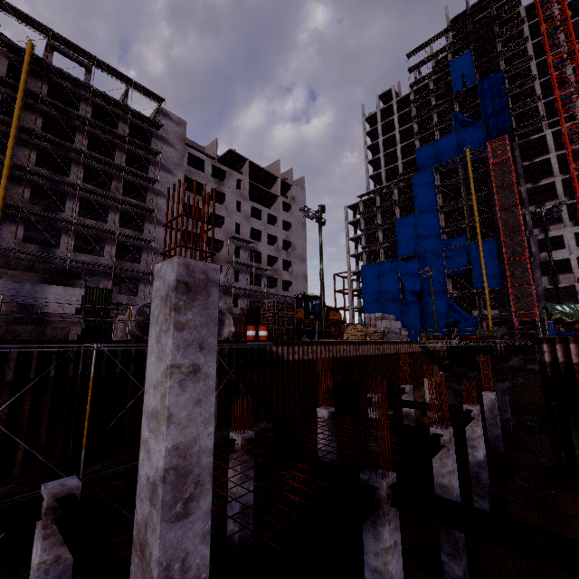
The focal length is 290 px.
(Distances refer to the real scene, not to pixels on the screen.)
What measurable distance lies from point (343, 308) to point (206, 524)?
67397 millimetres

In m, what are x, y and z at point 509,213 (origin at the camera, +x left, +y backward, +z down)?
(-35.22, -46.28, -12.08)

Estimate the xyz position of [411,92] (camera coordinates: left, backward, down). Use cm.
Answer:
(-2737, -6512, -4426)

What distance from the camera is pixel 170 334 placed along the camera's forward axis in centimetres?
326

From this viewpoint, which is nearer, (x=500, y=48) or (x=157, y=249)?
(x=157, y=249)

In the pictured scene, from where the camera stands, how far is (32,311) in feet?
39.5

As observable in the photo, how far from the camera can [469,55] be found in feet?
184

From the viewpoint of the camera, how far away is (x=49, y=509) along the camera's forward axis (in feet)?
19.5

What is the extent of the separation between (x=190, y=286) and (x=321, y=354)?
60.4 ft

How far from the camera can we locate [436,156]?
189 feet

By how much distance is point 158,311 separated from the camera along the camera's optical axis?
3.54m

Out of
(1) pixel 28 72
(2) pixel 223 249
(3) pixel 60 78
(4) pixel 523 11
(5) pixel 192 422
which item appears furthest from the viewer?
(4) pixel 523 11

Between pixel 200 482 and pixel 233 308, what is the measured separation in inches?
1671

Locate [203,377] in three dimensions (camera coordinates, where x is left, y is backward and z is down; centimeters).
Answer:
(103, -345, 105)

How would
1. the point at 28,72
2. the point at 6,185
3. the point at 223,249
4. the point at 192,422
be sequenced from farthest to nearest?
the point at 223,249 > the point at 28,72 > the point at 6,185 > the point at 192,422

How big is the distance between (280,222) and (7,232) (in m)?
38.8

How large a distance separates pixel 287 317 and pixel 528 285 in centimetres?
4075

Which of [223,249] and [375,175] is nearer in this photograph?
[223,249]

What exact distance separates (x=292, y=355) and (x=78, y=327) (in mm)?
11562

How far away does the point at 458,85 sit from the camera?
186 feet

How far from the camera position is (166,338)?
330 centimetres

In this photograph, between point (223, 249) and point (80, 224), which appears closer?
point (80, 224)

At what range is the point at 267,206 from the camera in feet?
193
